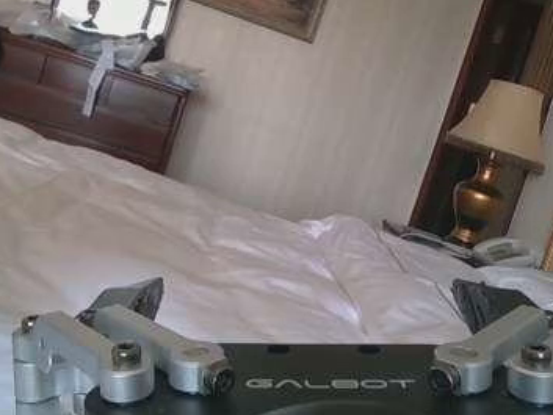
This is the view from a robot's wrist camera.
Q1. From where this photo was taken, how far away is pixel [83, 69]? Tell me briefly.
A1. Looks like 3.20 meters.

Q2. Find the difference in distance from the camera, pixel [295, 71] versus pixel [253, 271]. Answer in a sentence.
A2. It's 2.69 meters deeper.

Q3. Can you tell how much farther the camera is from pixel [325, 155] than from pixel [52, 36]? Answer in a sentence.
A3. My estimate is 0.69 meters.

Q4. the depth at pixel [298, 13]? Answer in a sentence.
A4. Its depth is about 3.72 meters.

